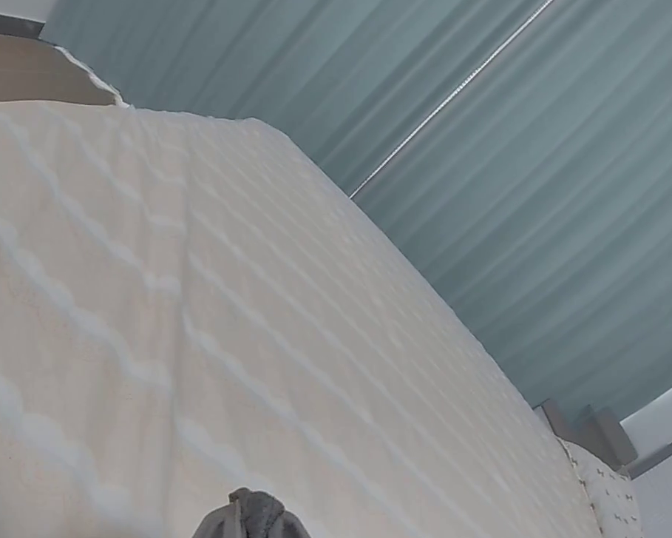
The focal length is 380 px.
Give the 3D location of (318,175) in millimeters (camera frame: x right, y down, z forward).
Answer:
(-45, -265, 1086)

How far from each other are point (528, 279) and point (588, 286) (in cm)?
27.0

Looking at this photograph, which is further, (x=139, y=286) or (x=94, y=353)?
(x=139, y=286)

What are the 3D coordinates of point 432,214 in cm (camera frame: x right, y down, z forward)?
(36.9, -21.0, 149.2)

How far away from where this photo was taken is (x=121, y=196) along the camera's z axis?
32.5cm

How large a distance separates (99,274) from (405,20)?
4.780 ft

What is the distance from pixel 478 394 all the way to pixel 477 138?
0.95m

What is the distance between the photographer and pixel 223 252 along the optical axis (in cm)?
39.6

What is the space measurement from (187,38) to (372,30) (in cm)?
76.0

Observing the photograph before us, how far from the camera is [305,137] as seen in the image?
58.71 inches

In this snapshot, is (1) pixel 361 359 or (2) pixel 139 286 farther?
(1) pixel 361 359

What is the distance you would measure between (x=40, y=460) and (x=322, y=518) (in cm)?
19.5

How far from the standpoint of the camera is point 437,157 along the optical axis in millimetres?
1421

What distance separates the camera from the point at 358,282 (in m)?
0.67

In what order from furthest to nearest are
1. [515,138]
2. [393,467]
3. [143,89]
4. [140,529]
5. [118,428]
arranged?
1. [143,89]
2. [515,138]
3. [393,467]
4. [118,428]
5. [140,529]

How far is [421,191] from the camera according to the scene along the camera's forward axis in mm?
1471

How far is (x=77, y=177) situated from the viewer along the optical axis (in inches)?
11.47

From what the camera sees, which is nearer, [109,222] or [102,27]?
[109,222]

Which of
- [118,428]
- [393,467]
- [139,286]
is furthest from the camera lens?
[393,467]

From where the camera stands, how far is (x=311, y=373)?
362 mm

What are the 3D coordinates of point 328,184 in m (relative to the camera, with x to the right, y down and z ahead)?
(-0.017, -0.235, 1.081)

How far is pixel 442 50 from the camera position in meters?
1.31

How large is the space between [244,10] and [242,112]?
1.370ft
